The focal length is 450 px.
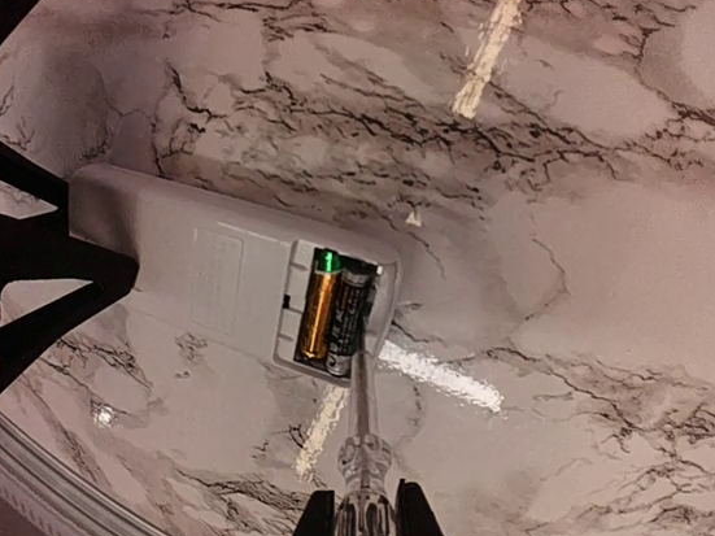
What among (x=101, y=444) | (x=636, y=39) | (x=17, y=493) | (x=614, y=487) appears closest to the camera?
(x=636, y=39)

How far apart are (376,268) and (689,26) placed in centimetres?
14.0

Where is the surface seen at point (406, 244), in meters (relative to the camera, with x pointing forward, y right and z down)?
(0.150, 0.017, -0.008)

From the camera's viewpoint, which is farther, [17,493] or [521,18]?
[17,493]

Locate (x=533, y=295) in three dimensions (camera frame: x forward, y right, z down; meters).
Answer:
(0.146, 0.061, 0.009)

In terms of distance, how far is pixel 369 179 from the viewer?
14.7 cm

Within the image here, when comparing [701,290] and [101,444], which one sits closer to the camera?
[701,290]

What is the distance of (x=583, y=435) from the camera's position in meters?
0.15

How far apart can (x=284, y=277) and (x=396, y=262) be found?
3.6cm

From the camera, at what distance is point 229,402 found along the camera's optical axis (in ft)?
0.61

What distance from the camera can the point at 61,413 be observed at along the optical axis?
0.22m

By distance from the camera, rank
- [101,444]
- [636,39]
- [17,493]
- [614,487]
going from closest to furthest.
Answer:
[636,39]
[614,487]
[101,444]
[17,493]

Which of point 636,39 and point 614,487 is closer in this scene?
point 636,39

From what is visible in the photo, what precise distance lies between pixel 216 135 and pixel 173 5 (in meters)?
0.06

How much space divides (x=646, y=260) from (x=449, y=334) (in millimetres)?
76

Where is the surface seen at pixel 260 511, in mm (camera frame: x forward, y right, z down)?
(201, -50, 124)

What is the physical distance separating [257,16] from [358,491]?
15.0cm

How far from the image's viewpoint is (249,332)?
0.15 meters

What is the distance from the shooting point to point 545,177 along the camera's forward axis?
135mm

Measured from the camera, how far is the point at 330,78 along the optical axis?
0.14 meters

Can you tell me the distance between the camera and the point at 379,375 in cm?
16.6

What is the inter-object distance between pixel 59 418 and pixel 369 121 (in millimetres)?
244

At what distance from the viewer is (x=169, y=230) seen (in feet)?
0.48
